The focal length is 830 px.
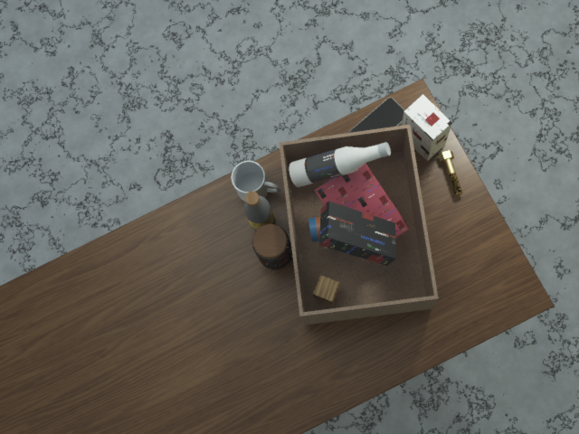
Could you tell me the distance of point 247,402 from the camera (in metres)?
1.930

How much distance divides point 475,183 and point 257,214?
0.547m

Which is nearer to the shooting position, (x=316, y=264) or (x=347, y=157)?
(x=347, y=157)

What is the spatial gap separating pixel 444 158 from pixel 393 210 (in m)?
0.217

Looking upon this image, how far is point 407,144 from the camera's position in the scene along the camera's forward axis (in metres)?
1.919

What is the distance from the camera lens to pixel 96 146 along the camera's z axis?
283.2cm

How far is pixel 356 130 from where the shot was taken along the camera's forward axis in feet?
6.752

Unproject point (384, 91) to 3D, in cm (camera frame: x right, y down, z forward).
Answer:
(32.1, -42.2, 279.7)

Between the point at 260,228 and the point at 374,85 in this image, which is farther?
the point at 374,85

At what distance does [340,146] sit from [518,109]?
3.393ft

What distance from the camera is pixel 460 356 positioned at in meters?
2.571

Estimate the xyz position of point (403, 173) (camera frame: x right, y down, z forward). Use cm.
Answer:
(27.9, -10.7, 202.8)

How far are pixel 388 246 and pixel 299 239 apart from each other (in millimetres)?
269

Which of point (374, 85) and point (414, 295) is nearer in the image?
point (414, 295)

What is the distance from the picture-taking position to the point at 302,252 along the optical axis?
6.564 ft

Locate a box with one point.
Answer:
(427, 127)

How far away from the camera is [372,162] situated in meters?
2.041

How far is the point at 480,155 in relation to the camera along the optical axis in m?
2.718
